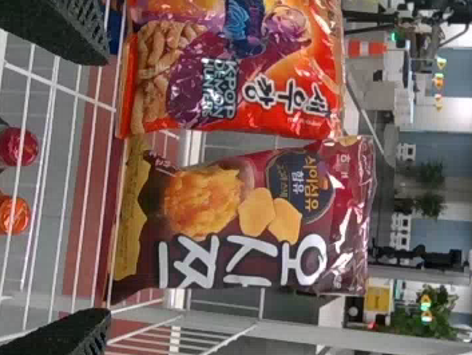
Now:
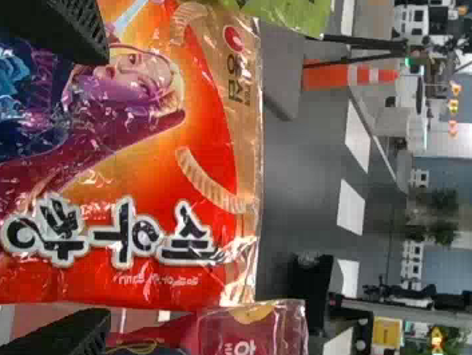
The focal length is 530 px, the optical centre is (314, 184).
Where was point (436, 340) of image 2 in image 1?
[425, 306]
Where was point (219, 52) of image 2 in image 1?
[324, 9]
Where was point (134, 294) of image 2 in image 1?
[293, 127]
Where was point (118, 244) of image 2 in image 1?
[287, 101]
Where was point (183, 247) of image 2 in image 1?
[315, 105]
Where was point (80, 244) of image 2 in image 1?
[272, 99]
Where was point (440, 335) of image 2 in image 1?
[429, 301]
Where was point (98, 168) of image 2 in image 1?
[278, 64]
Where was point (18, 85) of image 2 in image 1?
[245, 23]
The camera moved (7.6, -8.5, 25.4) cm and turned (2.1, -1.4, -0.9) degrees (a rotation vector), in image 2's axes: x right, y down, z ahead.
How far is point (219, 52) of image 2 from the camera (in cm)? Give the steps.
Same point in image 1: (324, 9)
Lens distortion: small
Corrected for the turn = (324, 9) rotated by (-2.1, 1.4, 0.9) degrees = (339, 30)
Disparity in x = 339 - 219 = 120 px
Pixels from centre = 339 - 314 = 25 px
Depth = (focal length * move right - pixels from centre * move ahead) / disparity = (530 * 7.6 - 25 * 25.4) / 120 = (4028 - 635) / 120 = 3393 / 120 = 28.3 cm
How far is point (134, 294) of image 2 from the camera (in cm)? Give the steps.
Same point in image 1: (293, 127)
Lens distortion: small
Corrected for the turn = (293, 127) rotated by (-2.1, 1.4, 0.9) degrees = (307, 146)
Disparity in x = 307 - 134 = 173 px
Pixels from centre = 307 - 314 = -7 px
Depth = (focal length * move right - pixels from centre * move ahead) / disparity = (530 * 7.6 - (-7) * 25.4) / 173 = (4028 - (-177.8)) / 173 = 4205.8 / 173 = 24.3 cm
